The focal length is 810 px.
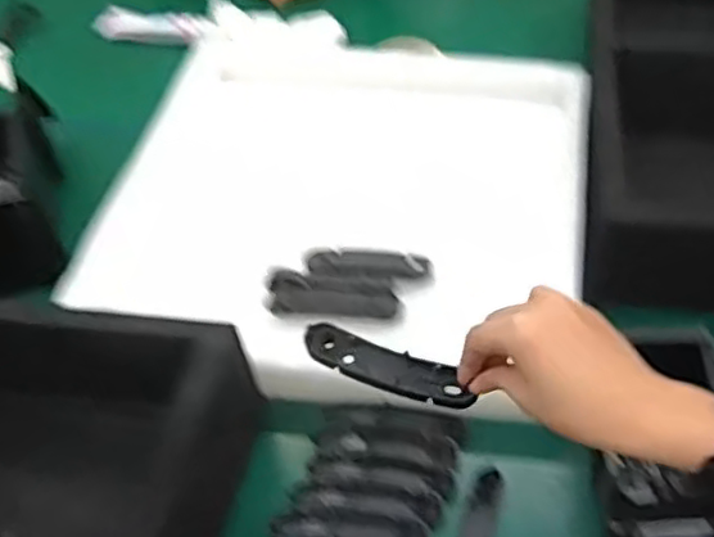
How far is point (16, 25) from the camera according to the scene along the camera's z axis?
3.995 feet

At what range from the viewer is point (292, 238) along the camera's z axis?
82.6cm

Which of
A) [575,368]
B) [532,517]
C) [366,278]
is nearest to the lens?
[575,368]

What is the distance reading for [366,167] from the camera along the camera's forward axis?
92.3 centimetres

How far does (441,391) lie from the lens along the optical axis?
1.729ft

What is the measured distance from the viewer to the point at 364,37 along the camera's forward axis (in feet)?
4.092

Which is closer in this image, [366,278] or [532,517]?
[532,517]

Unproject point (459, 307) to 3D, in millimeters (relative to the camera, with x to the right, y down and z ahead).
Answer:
(99, 38, 760)

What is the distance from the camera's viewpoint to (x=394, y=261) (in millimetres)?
788

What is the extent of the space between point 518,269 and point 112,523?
1.360 feet

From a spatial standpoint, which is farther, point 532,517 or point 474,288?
point 474,288

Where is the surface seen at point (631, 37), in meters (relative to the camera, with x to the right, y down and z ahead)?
(0.375, -0.312, 1.090)

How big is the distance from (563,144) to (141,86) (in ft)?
2.091

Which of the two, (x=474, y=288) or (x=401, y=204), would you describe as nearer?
(x=474, y=288)

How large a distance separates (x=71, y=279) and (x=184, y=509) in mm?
291

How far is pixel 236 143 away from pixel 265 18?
12.62 inches

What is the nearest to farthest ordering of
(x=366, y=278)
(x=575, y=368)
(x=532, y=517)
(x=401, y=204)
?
1. (x=575, y=368)
2. (x=532, y=517)
3. (x=366, y=278)
4. (x=401, y=204)

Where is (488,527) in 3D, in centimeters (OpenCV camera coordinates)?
(10.5, 20.6, 61.7)

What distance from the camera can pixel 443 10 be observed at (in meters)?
1.279

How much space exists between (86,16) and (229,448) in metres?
0.827

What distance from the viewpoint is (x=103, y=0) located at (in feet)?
4.163

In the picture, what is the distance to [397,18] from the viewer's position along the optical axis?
1.269 meters

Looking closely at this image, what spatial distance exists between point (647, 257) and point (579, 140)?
172mm
